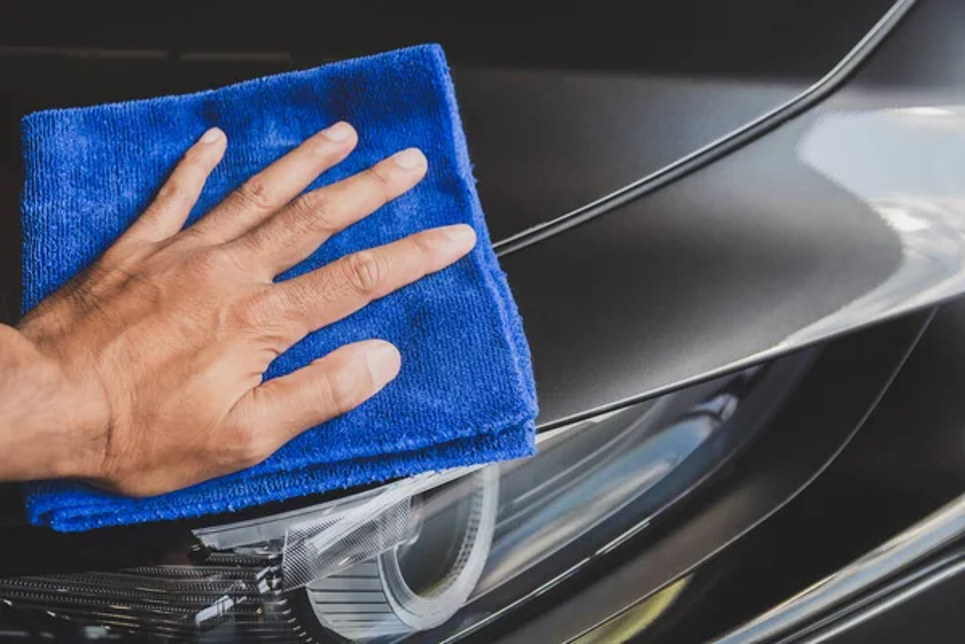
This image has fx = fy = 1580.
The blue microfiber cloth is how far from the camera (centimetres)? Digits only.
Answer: 65.1
